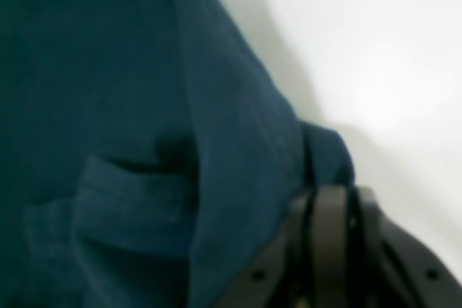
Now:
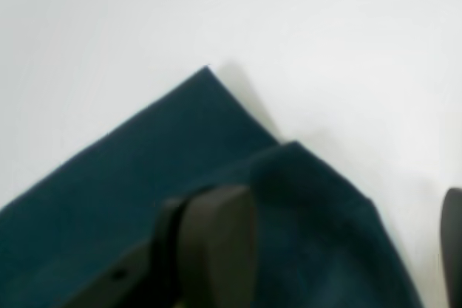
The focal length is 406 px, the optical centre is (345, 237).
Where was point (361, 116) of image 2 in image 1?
out of view
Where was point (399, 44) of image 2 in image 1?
out of view
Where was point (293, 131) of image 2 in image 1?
out of view
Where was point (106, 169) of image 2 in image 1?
out of view
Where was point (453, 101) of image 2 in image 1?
out of view
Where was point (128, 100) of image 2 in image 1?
out of view
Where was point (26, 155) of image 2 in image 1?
out of view
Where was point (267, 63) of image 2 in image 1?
out of view
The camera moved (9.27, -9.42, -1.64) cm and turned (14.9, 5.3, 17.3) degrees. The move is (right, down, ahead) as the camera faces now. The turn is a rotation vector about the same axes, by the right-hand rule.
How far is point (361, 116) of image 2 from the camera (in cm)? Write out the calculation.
In image 1: out of view, so can't triangulate
Depth ≈ 15.7 cm
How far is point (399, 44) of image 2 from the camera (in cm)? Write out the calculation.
In image 1: out of view, so can't triangulate
Depth ≈ 15.5 cm
